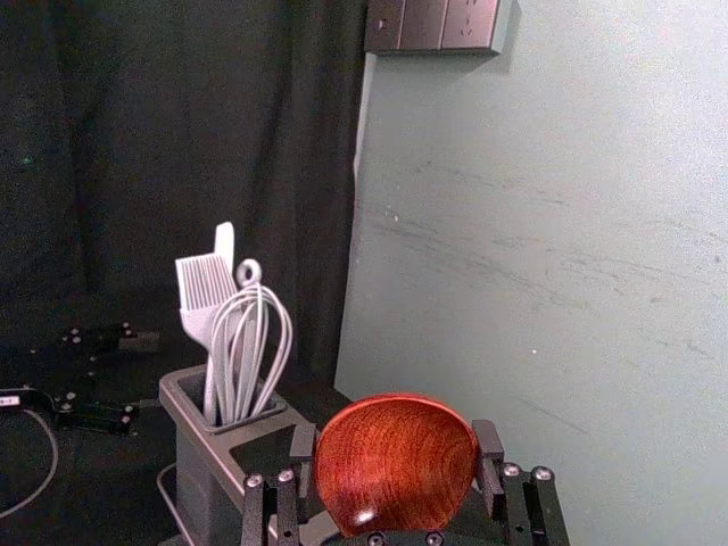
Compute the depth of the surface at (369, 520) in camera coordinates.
About 15.6 cm
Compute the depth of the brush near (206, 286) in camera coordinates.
About 27.1 cm
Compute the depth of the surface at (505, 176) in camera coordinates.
About 70.2 cm
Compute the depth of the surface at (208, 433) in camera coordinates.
About 24.8 cm
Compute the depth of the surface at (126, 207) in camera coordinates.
About 74.9 cm
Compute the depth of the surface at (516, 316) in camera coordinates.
About 73.0 cm
